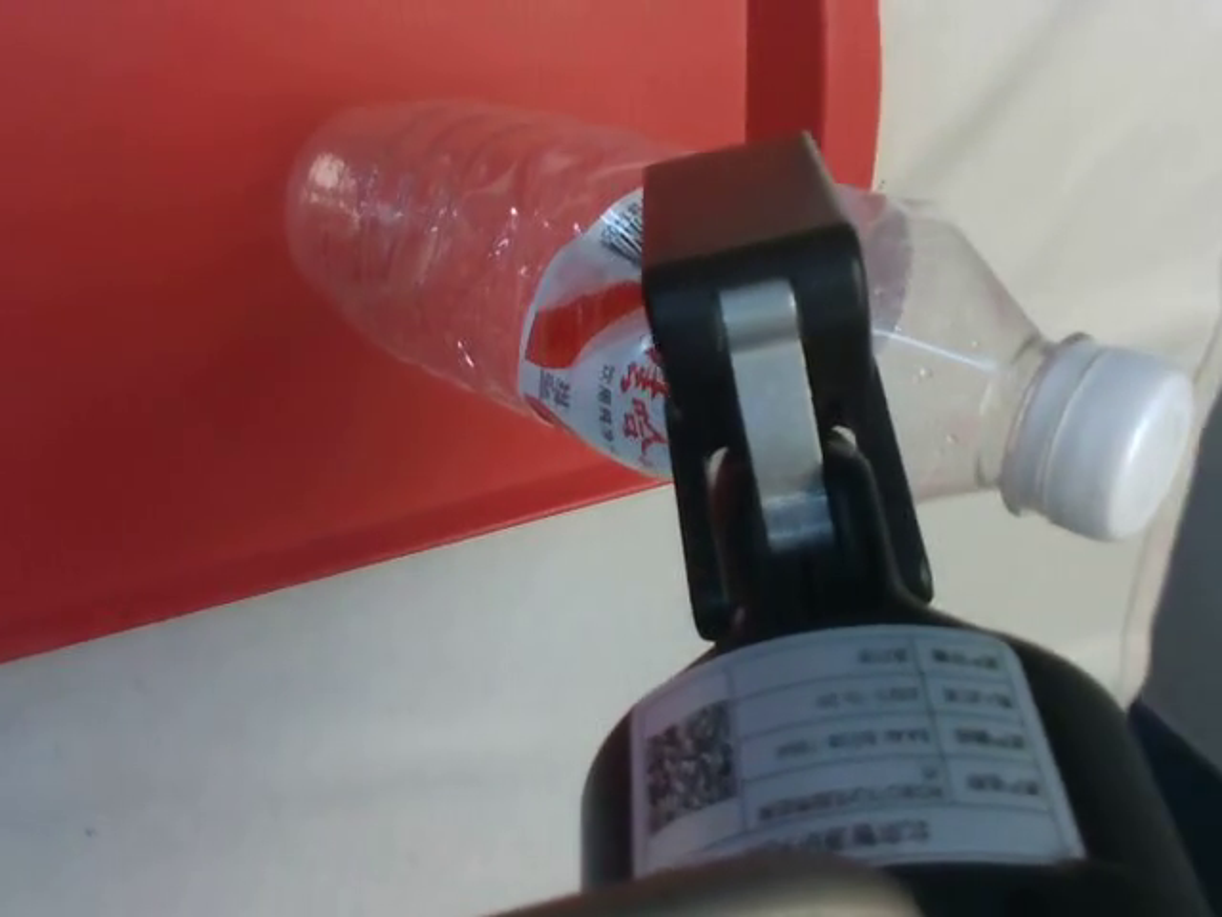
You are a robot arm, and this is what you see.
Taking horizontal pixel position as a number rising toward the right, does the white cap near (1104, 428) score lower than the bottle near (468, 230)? no
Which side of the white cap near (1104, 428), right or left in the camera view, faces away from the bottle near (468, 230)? right
